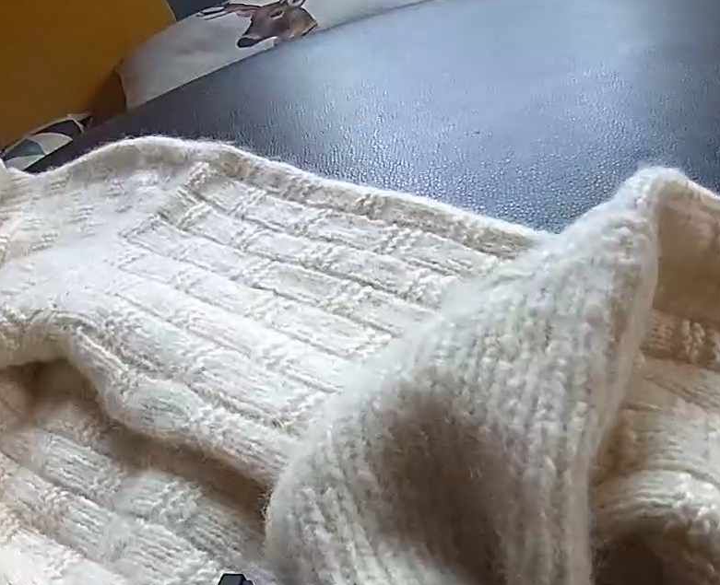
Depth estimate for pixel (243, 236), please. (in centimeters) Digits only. 23.2
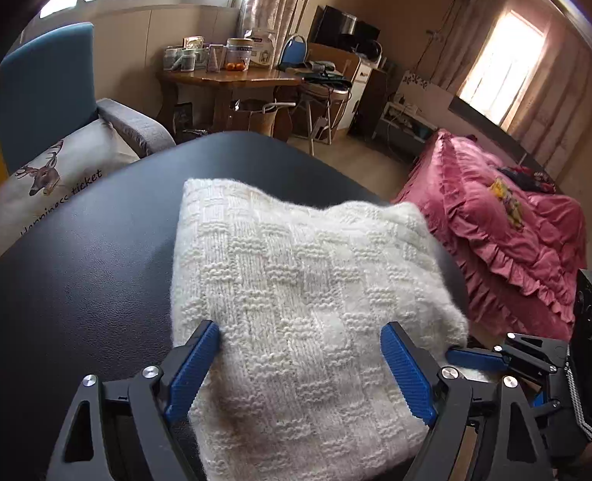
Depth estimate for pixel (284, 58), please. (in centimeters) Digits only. 121.8
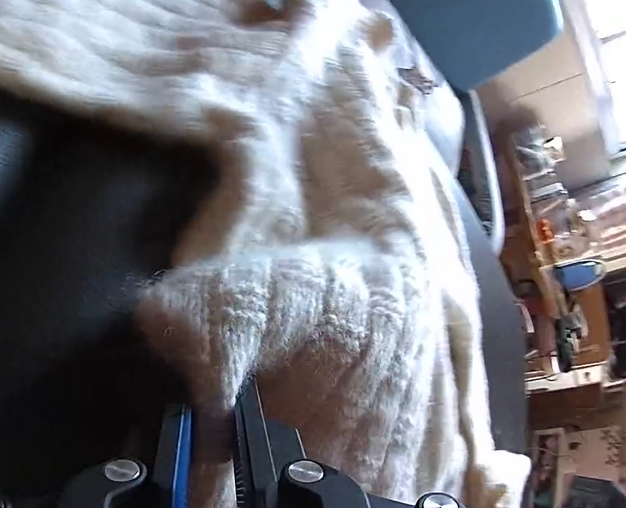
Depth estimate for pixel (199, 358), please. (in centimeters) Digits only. 11.4
